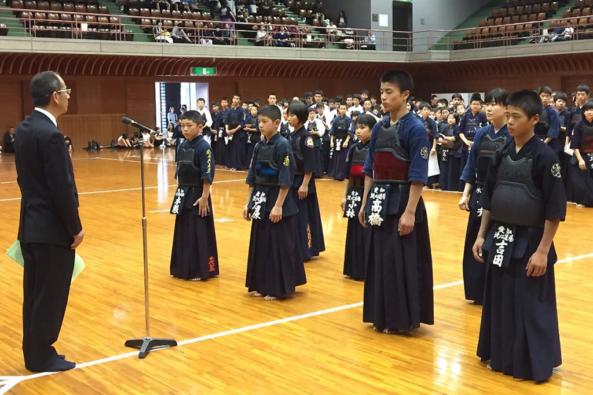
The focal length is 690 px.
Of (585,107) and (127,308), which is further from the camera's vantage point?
(585,107)

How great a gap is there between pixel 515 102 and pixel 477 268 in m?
2.21

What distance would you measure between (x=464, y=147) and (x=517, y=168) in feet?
32.7

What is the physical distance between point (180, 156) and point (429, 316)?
11.2 feet

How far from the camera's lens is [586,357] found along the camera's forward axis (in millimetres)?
5090

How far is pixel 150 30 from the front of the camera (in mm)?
25500

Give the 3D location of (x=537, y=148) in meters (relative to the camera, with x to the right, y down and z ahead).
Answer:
(1.59, -0.32, 4.59)

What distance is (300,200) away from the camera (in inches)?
322

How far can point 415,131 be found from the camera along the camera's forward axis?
5.48m

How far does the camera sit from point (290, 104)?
7.58 metres

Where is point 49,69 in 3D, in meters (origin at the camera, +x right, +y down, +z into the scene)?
(-8.40, -4.35, 23.59)

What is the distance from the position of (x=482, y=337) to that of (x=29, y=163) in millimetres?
3365

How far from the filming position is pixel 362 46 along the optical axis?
96.6 feet

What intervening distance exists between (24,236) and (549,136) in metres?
9.43

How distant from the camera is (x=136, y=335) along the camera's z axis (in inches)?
227

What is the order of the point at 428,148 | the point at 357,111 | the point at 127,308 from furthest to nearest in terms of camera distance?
the point at 357,111 > the point at 127,308 > the point at 428,148

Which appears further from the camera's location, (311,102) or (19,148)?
(311,102)

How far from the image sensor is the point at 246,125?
1806 centimetres

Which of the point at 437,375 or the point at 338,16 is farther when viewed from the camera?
the point at 338,16

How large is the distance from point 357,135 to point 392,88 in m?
1.97

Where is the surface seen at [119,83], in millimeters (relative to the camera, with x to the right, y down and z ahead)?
(-7110, -4585, 27891)

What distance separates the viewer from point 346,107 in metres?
15.7

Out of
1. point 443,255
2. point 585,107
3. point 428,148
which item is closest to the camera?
point 428,148
